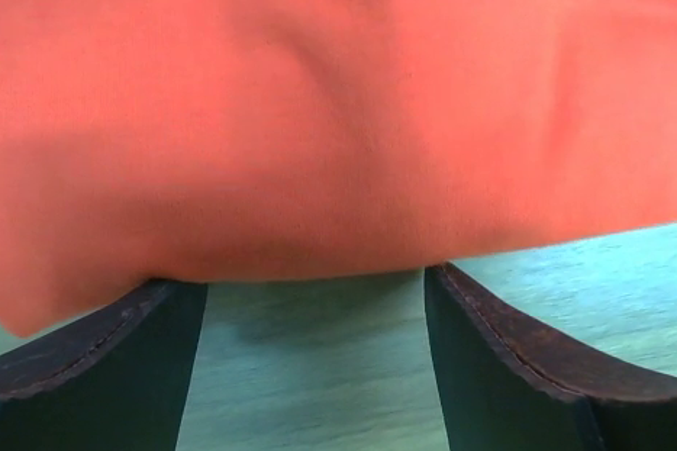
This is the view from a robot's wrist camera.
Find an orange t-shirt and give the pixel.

<332, 54>

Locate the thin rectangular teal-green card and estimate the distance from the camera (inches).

Can't see any thin rectangular teal-green card

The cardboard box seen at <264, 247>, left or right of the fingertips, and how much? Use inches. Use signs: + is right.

Not in frame

